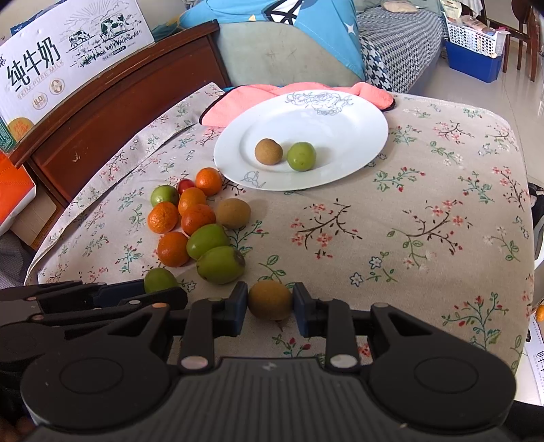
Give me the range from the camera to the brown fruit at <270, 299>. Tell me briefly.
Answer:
Roughly 12.8 cm.
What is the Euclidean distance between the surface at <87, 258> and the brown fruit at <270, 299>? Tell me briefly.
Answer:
Somewhere around 27.3 cm.
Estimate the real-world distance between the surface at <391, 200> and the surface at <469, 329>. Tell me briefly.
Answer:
roughly 12.5 cm
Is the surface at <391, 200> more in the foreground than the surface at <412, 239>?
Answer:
no
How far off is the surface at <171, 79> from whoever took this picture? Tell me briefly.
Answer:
That's 42.1 cm.
